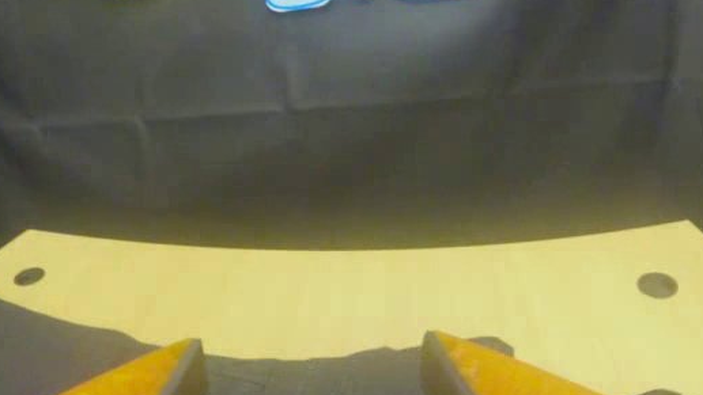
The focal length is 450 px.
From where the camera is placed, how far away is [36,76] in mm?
931

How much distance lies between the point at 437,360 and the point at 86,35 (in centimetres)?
110.8

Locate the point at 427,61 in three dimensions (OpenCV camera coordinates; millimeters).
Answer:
(138, -267, 730)

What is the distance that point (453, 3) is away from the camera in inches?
26.66

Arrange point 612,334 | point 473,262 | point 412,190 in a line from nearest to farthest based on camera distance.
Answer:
point 612,334 → point 473,262 → point 412,190

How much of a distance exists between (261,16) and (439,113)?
401 mm

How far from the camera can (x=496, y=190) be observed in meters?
0.799

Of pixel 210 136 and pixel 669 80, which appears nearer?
pixel 669 80

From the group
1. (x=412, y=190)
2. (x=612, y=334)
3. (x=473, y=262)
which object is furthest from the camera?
(x=412, y=190)

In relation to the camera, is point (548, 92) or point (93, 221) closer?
point (548, 92)

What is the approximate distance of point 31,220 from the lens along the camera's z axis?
1123 mm

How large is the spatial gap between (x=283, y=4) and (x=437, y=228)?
57.8 cm

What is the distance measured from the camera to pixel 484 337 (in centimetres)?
44.7

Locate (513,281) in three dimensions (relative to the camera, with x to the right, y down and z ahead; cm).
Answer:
(21.3, 13.0, 54.3)

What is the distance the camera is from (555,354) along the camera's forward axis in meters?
0.401

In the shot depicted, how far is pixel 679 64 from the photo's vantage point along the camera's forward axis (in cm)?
61.1

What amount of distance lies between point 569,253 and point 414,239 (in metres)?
0.348

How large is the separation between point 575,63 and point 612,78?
0.263ft

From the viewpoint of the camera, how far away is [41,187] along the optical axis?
3.494 ft

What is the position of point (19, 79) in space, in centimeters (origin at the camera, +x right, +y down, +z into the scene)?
(-94.4, -35.3, 94.5)

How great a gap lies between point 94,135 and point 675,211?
4.422ft

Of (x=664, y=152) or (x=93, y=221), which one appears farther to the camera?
(x=93, y=221)

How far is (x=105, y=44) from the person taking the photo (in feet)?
2.817
